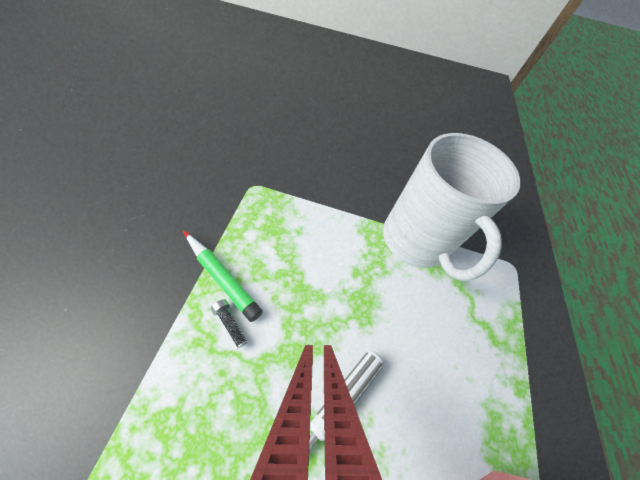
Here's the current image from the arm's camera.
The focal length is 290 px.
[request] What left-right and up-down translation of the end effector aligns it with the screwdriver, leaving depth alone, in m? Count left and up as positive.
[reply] [-0.029, -0.068]
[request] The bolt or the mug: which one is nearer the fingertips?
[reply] bolt
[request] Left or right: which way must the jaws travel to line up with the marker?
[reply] left
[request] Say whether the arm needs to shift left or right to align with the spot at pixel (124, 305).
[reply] left
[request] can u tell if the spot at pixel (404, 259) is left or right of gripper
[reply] right
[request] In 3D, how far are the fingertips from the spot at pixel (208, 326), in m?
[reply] 0.134
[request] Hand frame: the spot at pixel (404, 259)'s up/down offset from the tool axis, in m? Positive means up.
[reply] 0.005
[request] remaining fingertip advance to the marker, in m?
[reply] 0.104
